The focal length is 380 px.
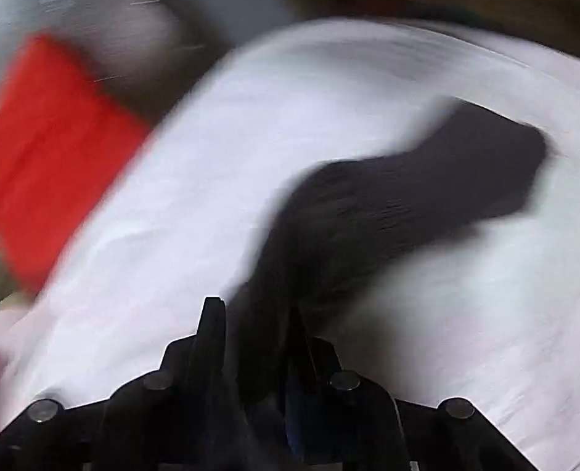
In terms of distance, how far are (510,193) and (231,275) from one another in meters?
0.205

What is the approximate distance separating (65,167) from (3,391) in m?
0.395

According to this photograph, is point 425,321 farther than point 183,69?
No

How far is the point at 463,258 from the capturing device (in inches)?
7.61

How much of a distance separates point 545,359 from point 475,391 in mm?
38

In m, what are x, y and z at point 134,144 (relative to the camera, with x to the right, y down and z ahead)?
(-0.256, -0.149, 0.576)

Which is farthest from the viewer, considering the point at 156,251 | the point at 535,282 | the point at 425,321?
the point at 156,251

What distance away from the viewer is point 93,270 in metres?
0.443

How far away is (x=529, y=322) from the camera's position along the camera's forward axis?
15.7cm

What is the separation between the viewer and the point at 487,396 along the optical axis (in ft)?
0.505

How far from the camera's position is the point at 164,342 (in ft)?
0.975

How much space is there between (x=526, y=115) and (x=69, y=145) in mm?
643

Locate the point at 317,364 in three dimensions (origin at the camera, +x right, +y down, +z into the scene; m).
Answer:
(0.007, 0.032, 0.092)

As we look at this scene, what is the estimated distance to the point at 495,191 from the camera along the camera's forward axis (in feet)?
0.644

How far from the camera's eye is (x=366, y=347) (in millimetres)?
202

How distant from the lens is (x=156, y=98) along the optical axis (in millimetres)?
738

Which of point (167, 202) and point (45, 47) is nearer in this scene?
point (167, 202)

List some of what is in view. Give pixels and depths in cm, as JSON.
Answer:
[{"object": "sheet", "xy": [547, 329], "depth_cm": 15.0}]
